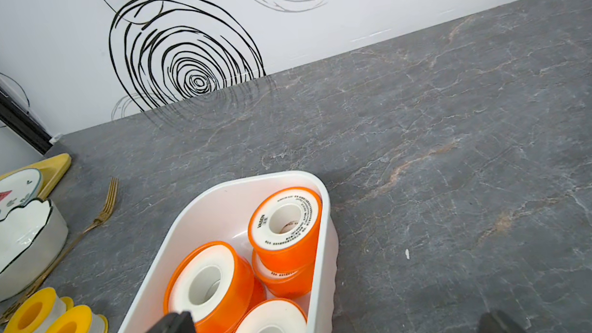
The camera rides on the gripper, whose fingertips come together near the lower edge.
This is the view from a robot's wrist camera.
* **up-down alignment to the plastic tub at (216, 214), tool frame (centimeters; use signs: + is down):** 12.7
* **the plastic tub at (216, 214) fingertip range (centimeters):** 27.5
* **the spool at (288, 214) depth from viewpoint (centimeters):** 30.1
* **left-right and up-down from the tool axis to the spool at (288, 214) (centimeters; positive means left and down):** 4.5, 10.2
